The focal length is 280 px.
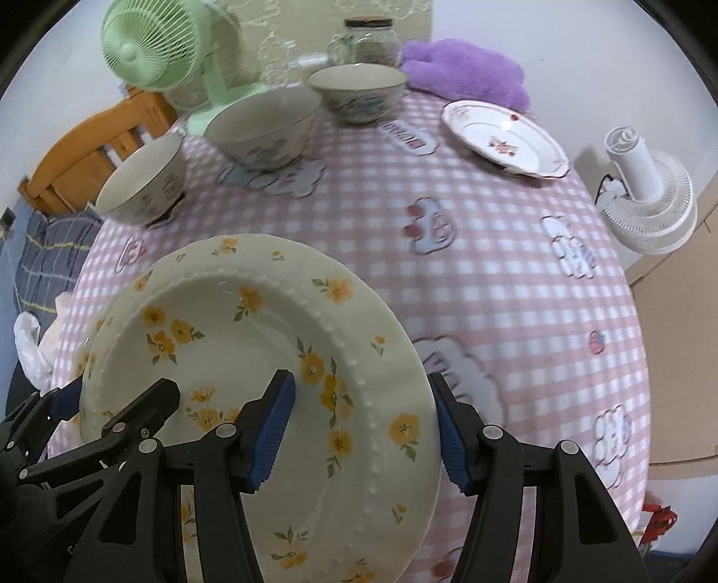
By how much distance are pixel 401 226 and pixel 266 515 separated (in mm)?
233

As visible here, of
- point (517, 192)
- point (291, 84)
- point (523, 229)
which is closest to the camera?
point (523, 229)

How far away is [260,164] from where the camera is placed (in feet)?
0.767

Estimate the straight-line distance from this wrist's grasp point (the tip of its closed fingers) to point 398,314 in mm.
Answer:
83

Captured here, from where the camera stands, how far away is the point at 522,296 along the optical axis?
20.2 centimetres

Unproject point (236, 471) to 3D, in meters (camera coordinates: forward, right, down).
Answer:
(0.062, -0.034, 0.046)

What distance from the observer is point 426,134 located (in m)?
0.295

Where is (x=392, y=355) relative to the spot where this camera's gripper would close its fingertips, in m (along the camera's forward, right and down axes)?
(-0.026, 0.013, -0.018)

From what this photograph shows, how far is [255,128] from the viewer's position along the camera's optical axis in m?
0.255

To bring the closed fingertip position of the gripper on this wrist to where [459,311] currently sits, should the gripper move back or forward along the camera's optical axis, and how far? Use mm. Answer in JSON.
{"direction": "forward", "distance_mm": 70}

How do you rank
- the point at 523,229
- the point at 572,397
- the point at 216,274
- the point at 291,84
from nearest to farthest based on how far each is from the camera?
1. the point at 216,274
2. the point at 572,397
3. the point at 523,229
4. the point at 291,84

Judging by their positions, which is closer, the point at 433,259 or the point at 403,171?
the point at 433,259

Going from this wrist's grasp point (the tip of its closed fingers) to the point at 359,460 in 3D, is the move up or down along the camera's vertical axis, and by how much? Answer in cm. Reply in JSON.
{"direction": "down", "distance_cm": 2.2}

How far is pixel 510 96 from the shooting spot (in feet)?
0.990

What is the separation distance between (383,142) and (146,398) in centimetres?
33.4

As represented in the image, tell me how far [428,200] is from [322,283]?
178 mm

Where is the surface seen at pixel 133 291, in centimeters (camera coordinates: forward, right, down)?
(12.6, -13.4, -1.0)

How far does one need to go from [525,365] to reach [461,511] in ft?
0.386

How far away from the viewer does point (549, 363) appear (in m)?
0.179

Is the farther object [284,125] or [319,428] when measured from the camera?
[284,125]

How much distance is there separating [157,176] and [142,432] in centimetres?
22.6

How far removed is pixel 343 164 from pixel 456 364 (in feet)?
0.753

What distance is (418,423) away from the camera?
9.2 cm

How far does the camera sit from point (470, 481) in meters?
0.062

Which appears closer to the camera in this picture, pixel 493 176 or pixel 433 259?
pixel 433 259

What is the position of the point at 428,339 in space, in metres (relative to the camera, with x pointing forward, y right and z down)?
(0.192, 0.051, 0.023)

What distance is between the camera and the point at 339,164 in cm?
27.1
